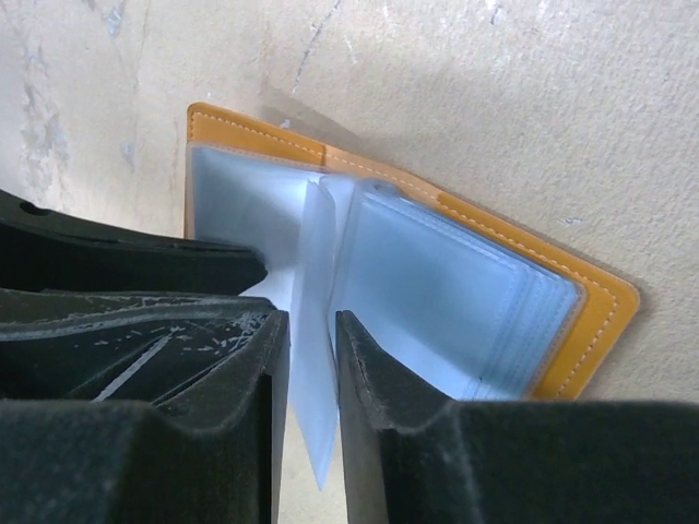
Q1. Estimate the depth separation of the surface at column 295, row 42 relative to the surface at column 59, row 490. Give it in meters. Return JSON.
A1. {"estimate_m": 0.137}

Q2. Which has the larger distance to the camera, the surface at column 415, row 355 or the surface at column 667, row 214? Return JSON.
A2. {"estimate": "surface at column 415, row 355"}

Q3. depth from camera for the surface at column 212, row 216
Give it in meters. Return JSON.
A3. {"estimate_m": 0.167}

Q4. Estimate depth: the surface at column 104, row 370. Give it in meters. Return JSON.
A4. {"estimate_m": 0.135}

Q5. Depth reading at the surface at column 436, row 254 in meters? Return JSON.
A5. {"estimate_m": 0.141}

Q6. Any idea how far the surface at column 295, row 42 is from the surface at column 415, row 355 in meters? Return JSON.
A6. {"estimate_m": 0.116}

